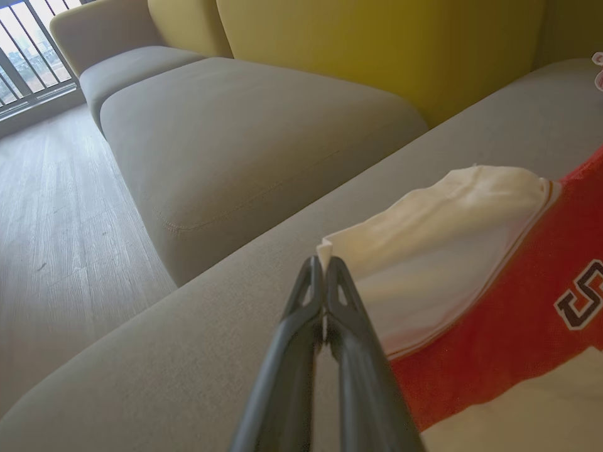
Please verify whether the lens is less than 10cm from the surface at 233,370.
No

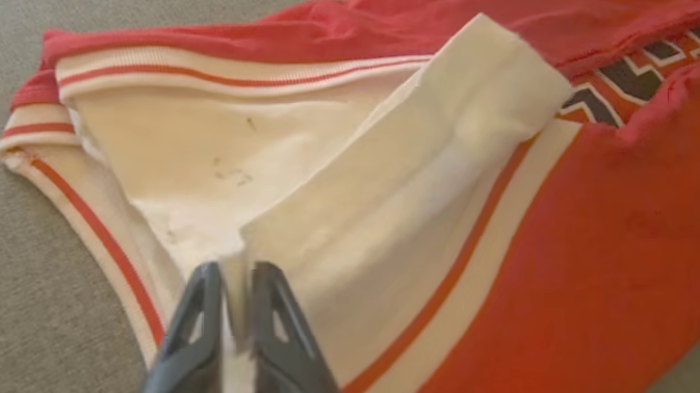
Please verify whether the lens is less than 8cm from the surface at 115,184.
No

